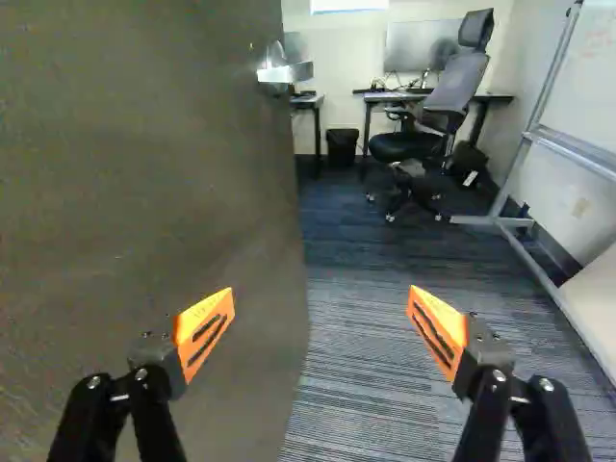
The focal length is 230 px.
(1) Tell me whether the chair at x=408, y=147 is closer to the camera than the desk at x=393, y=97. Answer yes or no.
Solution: Yes
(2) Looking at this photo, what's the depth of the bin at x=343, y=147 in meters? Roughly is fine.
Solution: 2.6 meters
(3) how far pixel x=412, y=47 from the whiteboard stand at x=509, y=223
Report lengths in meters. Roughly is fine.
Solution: 1.7 meters
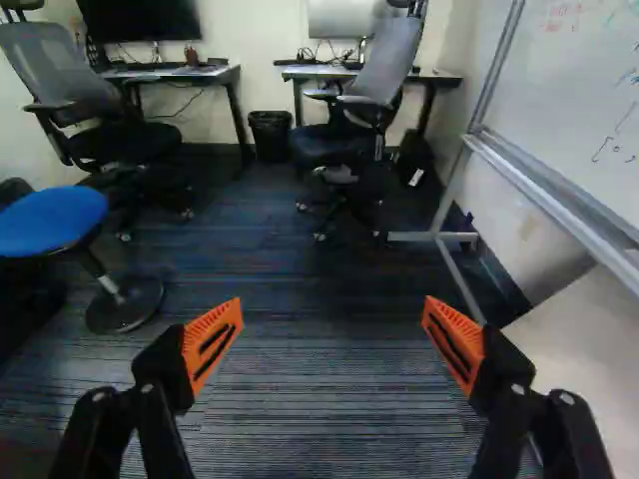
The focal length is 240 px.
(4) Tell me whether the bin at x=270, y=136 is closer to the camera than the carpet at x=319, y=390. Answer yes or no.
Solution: No
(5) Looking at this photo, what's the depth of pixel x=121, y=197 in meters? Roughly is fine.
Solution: 1.6 meters
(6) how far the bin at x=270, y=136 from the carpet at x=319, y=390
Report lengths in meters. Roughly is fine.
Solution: 2.0 meters
